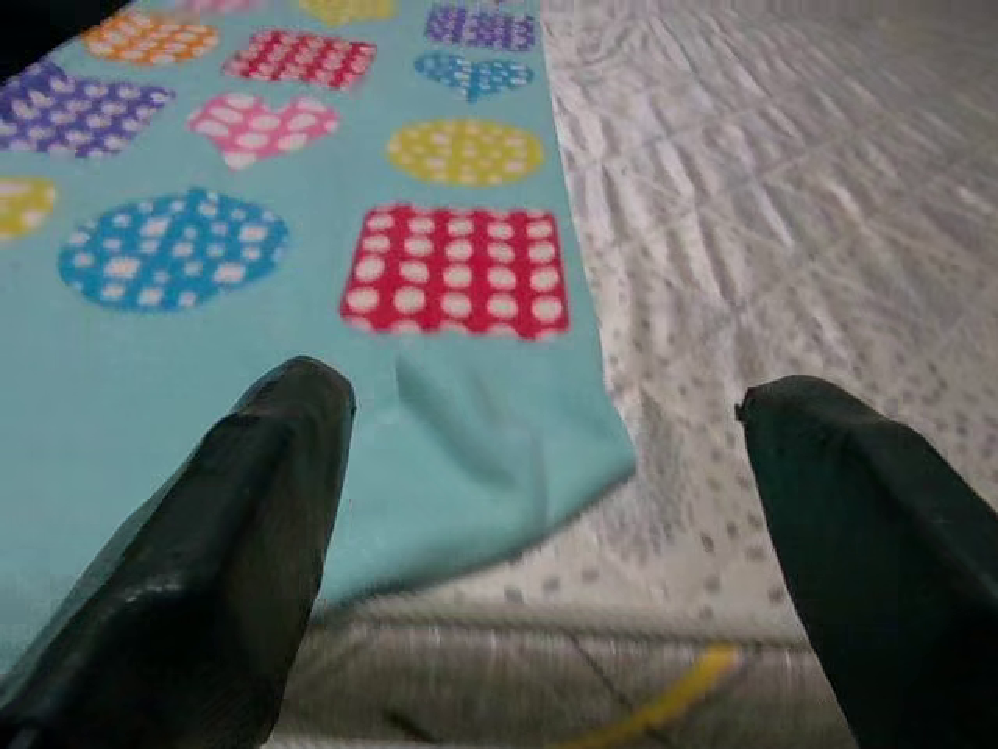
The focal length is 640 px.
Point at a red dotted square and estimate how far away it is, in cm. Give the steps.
Position in the image: (476, 272)
Edge pixels: (353, 265), (563, 276)
Size in the image = sqrt((563 - 353)**2 + (276 - 265)**2) = 210 px
Actual size ~ 13.5 cm
Distance = focal length * actual size / size in the image = 640 * 13.5 / 210 = 41.1 cm
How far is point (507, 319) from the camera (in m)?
0.376
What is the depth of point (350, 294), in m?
0.378
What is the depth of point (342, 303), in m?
0.372
